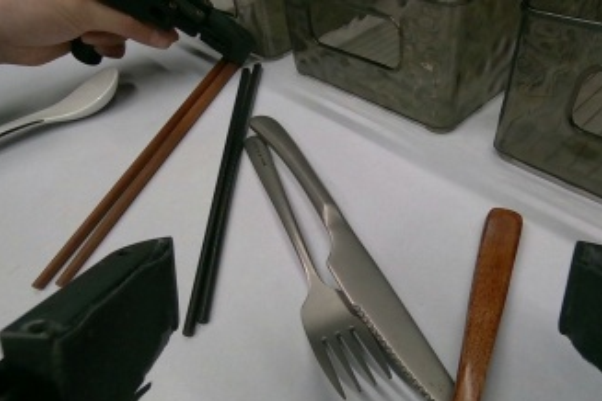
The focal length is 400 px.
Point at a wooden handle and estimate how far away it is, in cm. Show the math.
Position in the image: (486, 295)
Opposite edges: (466, 323), (498, 330)
Size in pixels = √((498 - 466)² + (330 - 323)²) = 33 px
Physical size ≈ 1.2 cm
Depth = focal length × physical size / size in pixels = 400 × 1.2 / 33 = 14.5 cm
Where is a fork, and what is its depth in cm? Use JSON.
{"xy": [324, 319], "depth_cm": 16.8}
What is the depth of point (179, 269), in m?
0.20
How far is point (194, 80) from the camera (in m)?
0.34
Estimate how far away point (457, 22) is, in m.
0.20
